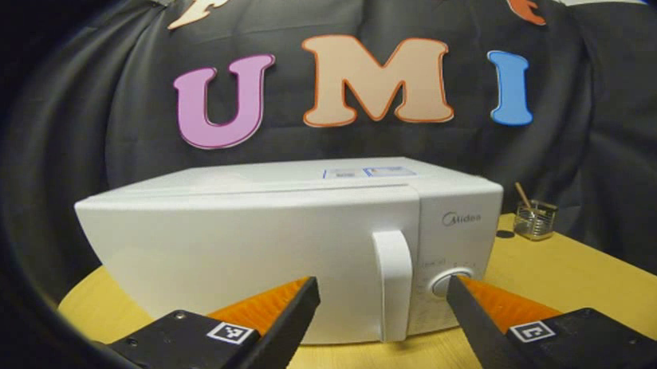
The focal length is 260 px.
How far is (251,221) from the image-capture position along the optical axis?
173 mm

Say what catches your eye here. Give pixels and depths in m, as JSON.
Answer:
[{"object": "yellow wooden table", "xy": [588, 273], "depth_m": 0.236}]

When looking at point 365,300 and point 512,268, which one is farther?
point 512,268

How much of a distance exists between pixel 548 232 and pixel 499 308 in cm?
51.1

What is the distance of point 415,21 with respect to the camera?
487 millimetres

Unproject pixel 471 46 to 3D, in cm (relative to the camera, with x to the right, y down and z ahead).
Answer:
(33.9, -40.8, 48.3)

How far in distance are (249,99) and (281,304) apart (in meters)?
0.55

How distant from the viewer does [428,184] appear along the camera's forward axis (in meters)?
0.18

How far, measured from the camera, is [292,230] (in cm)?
17.3

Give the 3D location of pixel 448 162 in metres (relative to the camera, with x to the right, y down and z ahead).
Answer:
(0.288, -0.064, 0.566)

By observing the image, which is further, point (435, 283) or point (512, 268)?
point (512, 268)

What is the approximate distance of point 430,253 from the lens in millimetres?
175

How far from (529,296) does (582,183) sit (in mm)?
634

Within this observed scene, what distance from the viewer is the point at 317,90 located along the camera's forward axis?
538 mm

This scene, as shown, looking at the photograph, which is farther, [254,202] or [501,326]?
[254,202]

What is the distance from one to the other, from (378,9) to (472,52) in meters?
0.27

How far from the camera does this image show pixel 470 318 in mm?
93

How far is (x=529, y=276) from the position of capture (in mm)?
298
